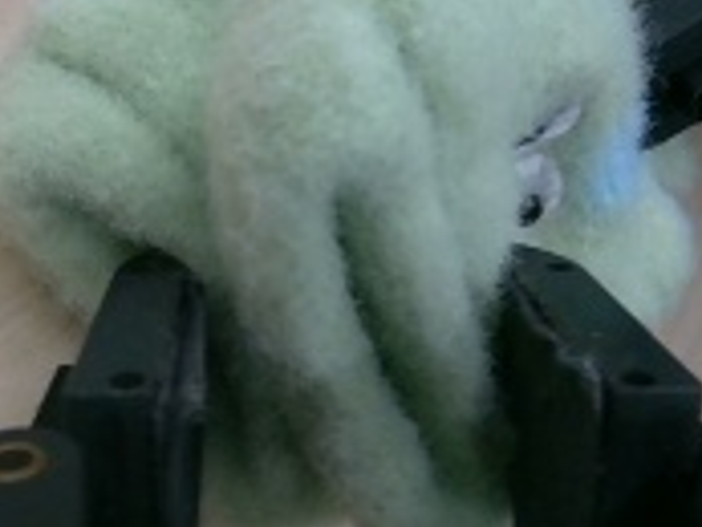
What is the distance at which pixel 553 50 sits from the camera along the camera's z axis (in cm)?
9.9

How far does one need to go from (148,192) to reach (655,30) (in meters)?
0.08

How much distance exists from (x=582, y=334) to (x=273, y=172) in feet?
0.10

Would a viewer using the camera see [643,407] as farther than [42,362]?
No

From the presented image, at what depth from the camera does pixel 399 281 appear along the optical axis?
82mm

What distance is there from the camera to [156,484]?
0.07 metres

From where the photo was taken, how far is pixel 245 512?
10.5 centimetres

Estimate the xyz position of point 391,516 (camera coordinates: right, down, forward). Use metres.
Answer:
(0.004, 0.025, 0.086)

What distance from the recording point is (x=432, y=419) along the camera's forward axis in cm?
8.8

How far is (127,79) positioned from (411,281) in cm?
3.4

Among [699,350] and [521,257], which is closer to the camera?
[521,257]

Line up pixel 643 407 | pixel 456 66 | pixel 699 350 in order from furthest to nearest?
pixel 699 350 > pixel 456 66 > pixel 643 407

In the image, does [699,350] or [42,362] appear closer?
[42,362]

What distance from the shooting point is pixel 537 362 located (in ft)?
0.27

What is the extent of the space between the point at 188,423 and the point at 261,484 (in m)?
0.02

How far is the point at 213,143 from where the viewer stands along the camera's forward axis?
0.08m

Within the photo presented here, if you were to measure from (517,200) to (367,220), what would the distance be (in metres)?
0.02

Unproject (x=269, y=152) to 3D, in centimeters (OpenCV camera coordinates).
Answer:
(-0.7, -1.0, 7.7)

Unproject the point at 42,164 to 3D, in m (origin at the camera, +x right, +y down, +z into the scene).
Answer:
(-0.031, -0.010, 0.085)

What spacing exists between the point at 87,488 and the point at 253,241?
0.03m

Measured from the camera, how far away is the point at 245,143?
0.08 metres

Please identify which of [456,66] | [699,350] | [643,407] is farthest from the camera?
[699,350]

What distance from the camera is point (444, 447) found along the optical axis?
89mm
